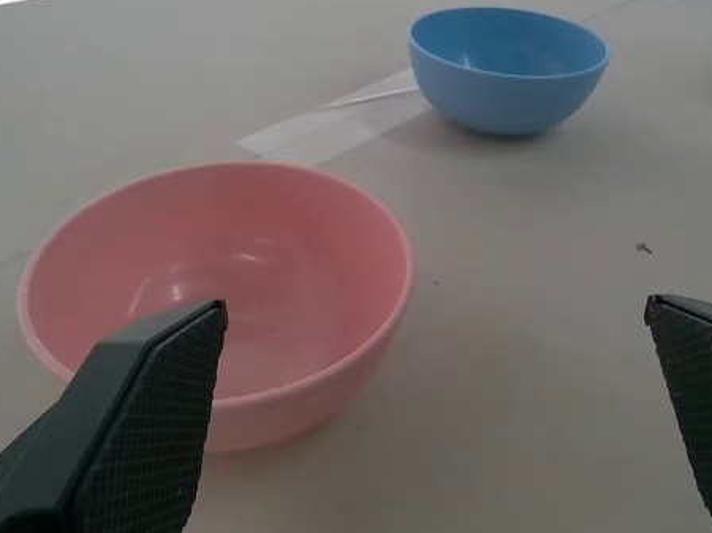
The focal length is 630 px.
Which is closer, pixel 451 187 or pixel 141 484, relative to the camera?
pixel 141 484

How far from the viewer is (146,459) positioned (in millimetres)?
72

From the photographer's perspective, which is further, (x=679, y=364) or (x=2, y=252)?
(x=2, y=252)

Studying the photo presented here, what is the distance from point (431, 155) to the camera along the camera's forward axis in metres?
0.408

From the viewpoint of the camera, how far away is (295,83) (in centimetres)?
50.2

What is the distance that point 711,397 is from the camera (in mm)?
83

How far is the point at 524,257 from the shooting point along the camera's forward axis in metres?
0.324

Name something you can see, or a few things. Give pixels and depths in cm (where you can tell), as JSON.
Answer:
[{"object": "pink bowl", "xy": [290, 285], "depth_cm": 28.4}, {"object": "blue bowl", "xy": [508, 68]}]

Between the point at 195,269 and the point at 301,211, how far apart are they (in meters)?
0.056

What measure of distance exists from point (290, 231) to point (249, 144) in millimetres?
157

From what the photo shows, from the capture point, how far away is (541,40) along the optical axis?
0.451 meters

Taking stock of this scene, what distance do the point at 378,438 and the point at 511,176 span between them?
0.214 meters

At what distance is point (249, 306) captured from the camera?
28.0cm

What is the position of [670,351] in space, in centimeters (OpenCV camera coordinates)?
(4.9, 1.3, 9.5)

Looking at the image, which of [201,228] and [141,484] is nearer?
[141,484]

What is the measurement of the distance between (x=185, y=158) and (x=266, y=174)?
14.9 cm

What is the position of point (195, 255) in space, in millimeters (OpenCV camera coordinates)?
(-73, -5, 289)

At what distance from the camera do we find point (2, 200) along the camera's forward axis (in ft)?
1.206
